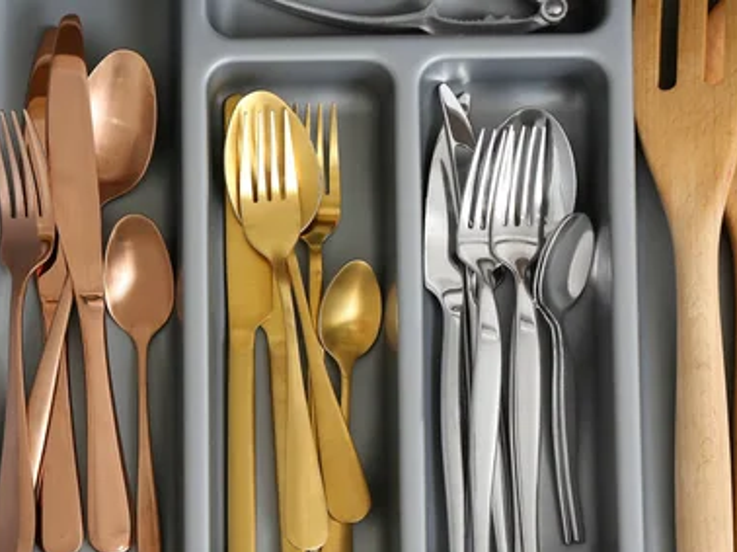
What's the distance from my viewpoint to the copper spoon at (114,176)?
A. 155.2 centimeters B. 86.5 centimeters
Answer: B
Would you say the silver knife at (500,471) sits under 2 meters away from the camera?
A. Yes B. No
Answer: A
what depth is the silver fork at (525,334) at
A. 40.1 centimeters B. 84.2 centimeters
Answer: B
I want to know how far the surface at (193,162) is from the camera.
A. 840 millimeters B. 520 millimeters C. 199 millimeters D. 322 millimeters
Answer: A
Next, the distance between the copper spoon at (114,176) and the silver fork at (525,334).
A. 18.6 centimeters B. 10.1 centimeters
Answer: A
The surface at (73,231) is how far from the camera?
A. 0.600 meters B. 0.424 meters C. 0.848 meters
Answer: C
